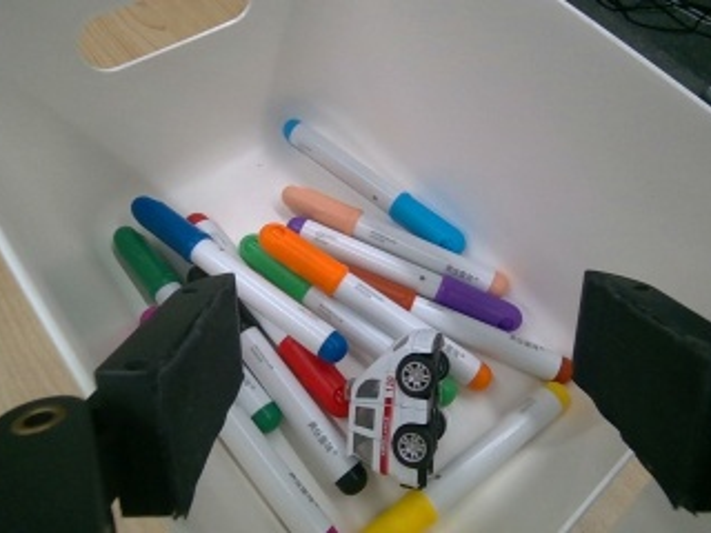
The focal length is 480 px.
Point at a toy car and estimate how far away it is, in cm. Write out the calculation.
Pixel: (396, 418)
Edge pixels: (394, 473), (400, 340)
Size in pixels = sqrt((400 - 394)^2 + (473 - 340)^2) = 133 px
True size ≈ 5.2 cm
Distance = focal length * true size / size in pixels = 480 * 5.2 / 133 = 18.8 cm
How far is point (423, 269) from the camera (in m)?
0.258
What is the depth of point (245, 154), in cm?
29.3
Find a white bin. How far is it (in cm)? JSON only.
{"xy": [485, 96], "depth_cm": 21.2}
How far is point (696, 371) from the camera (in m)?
0.066
